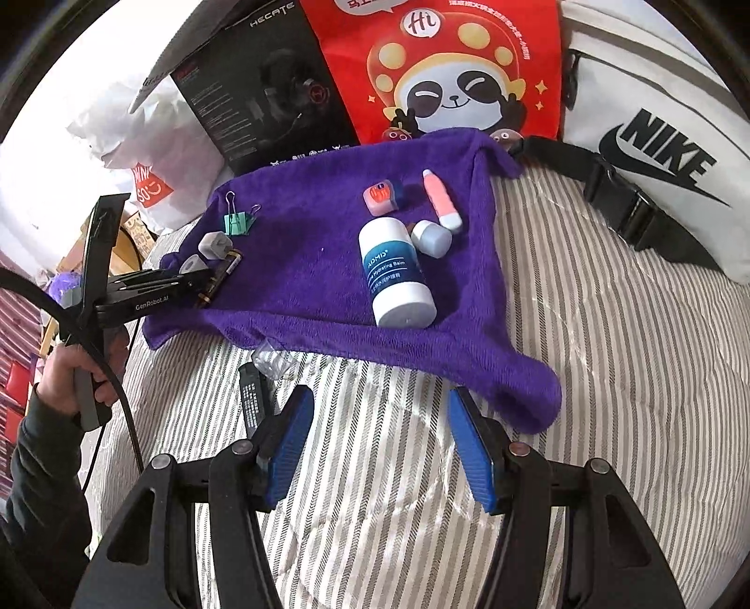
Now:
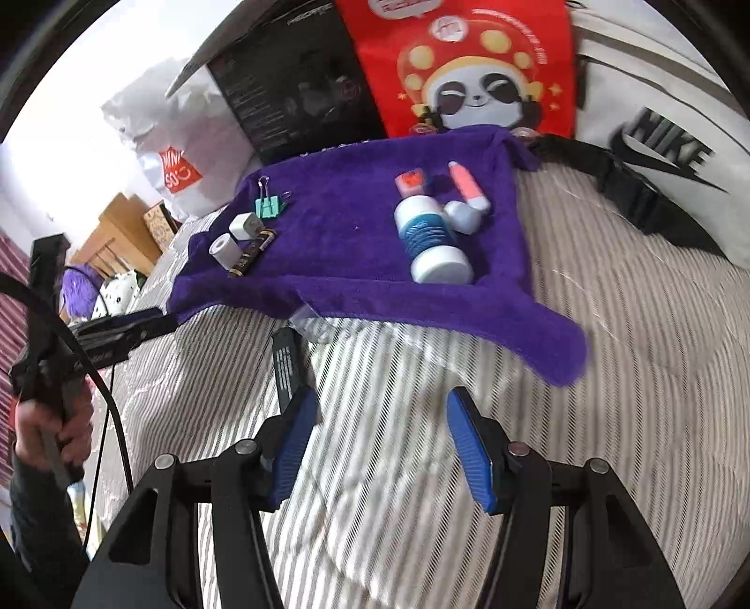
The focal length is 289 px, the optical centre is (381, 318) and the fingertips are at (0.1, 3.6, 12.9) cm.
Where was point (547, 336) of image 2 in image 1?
[518, 382]
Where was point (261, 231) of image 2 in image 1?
[229, 251]
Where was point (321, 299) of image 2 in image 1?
[283, 337]
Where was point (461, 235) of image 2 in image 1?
[429, 261]
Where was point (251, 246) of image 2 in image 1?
[218, 268]
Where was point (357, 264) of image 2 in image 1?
[321, 296]
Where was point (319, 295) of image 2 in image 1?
[281, 334]
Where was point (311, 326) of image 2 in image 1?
[276, 360]
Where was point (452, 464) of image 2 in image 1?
[414, 509]
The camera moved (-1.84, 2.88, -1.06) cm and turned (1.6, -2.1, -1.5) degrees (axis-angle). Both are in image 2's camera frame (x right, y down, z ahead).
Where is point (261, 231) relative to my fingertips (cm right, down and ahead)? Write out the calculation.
In image 1: (229, 251)
Lens distortion: large, but it mostly cancels out here
Corrected for the turn = (229, 251) rotated by (-1.6, 2.1, 1.5) degrees = (245, 257)
Disparity in y = 257 − 231 = 26 px
Pixels from centre = 257 − 318 = -61 px
Depth = (focal length × move down − pixels from centre × move ahead) / disparity = (289 × 2.88 − (-61) × (-1.06)) / 26 = (832.32 − 64.66) / 26 = 767.66 / 26 = 29.5 cm
Right of the camera ≈ -13.5 cm
Down from the camera ≈ -9.8 cm
Offset = (right, down, depth) − fingertips = (-13.5, -9.8, 29.5) − (0.1, 3.6, 12.9) = (-13.6, -13.4, 16.6) cm
Between the fingers? no
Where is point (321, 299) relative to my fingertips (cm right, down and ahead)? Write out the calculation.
In image 1: (283, 337)
Lens distortion: small
Corrected for the turn = (283, 337) rotated by (-1.6, 2.1, 1.5) degrees = (294, 342)
Disparity in y = 342 − 299 = 43 px
Pixels from centre = 342 − 318 = 24 px
Depth = (focal length × move down − pixels from centre × move ahead) / disparity = (289 × 2.88 − 24 × (-1.06)) / 43 = (832.32 − (-25.44)) / 43 = 857.76 / 43 = 19.9 cm
Right of the camera = (x − centre x) × depth / focal length = (321 − 381) × 19.9 / 289 = -4.1 cm
Down from the camera = (y − centre y) × depth / focal length = (299 − 318) × 19.9 / 289 = -1.3 cm
Offset = (right, down, depth) − fingertips = (-4.1, -1.3, 19.9) − (0.1, 3.6, 12.9) = (-4.2, -4.9, 7.0) cm
Between the fingers? no
